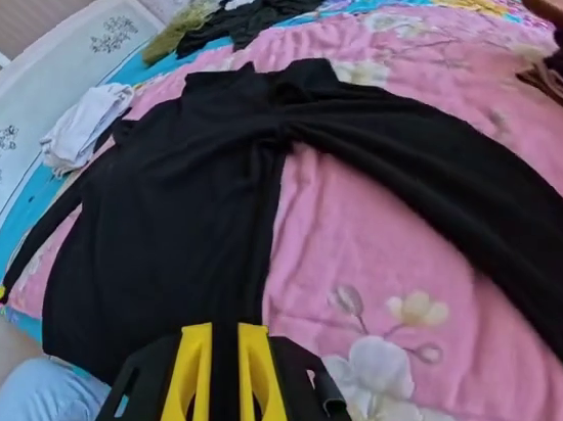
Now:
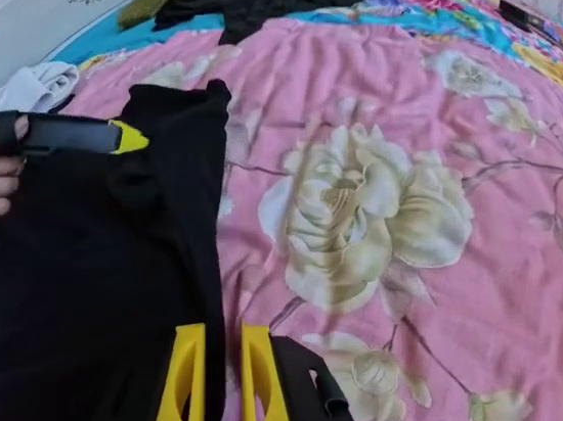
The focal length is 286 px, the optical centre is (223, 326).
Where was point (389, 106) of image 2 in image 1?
[340, 49]
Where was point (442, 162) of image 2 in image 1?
[371, 60]
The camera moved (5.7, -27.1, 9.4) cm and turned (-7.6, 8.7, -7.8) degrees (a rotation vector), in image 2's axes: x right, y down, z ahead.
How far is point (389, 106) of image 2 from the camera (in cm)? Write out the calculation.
Same point in image 1: (340, 49)
Lens distortion: too large to triangulate
Depth by eye ≈ 19.8 cm
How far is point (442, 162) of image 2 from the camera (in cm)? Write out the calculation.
Same point in image 1: (371, 60)
Lens distortion: too large to triangulate
Depth by eye ≈ 17.0 cm
